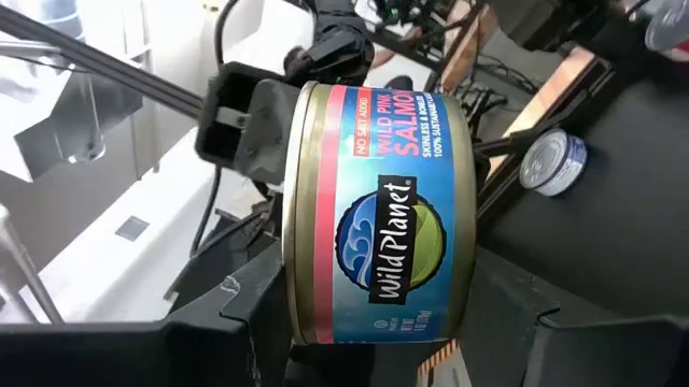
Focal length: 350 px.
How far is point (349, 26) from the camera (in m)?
0.319
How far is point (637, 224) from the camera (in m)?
0.335
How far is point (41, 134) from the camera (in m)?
1.566
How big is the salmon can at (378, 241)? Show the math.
Real size ≈ 6.7 cm
Endpoints: (378, 89), (378, 342)
Size in the image = 342 − 89 = 253 px
